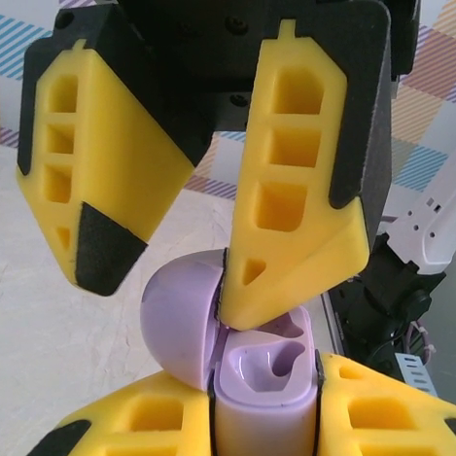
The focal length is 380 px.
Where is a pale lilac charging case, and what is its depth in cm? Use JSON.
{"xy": [265, 371], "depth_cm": 7.4}
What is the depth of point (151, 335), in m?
0.069
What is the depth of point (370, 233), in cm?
8.3
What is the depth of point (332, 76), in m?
0.074
